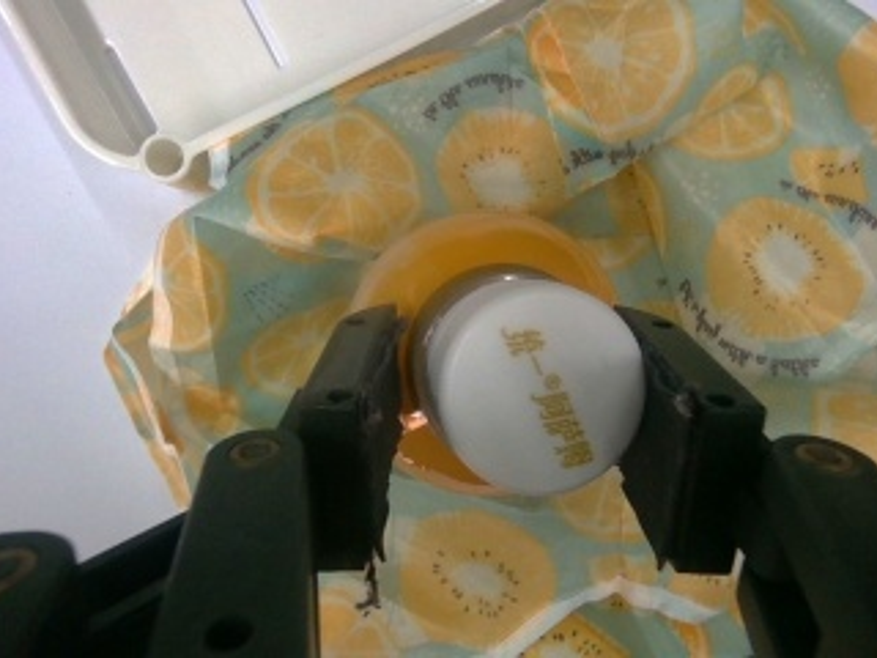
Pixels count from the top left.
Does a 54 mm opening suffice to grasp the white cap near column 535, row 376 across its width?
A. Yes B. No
A. Yes
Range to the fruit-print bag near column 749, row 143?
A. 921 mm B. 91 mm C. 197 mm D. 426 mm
C. 197 mm
